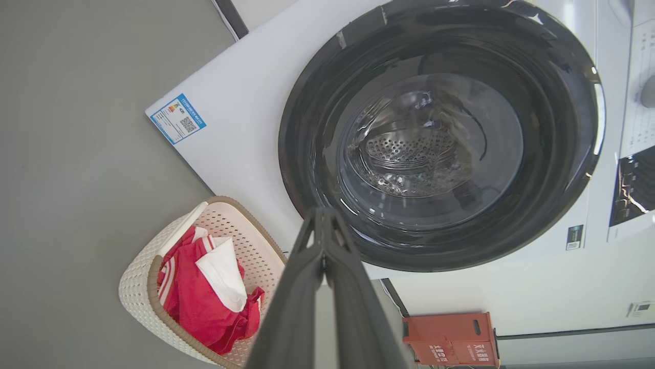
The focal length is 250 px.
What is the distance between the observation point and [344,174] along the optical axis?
52.5 centimetres

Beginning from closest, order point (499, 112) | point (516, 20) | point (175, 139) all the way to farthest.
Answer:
point (516, 20), point (499, 112), point (175, 139)

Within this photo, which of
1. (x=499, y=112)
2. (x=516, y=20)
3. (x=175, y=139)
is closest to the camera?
(x=516, y=20)

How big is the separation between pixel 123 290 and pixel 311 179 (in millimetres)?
358

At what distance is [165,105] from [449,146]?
53.5cm

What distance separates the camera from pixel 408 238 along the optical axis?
1.905 feet

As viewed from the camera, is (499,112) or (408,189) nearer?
(499,112)

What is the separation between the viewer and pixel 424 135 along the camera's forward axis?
0.48 m

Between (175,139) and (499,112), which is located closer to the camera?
(499,112)

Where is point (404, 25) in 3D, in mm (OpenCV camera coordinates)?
(97, -212, 311)

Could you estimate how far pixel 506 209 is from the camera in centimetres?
47.6

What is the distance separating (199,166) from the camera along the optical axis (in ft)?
1.76

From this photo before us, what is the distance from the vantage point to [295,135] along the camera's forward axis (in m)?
0.43

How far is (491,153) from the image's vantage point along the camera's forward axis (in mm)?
449

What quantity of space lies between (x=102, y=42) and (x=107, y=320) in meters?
0.51

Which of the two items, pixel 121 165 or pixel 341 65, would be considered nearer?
pixel 341 65

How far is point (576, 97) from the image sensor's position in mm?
333

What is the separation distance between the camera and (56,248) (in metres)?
0.35

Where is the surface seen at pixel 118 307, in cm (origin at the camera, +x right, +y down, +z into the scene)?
(-34.3, 18.5, 40.4)

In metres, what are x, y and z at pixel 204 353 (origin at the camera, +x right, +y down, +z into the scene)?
(-0.184, 0.238, 0.372)

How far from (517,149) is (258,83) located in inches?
17.34

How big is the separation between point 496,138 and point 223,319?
57.1 centimetres

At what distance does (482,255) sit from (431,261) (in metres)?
0.10
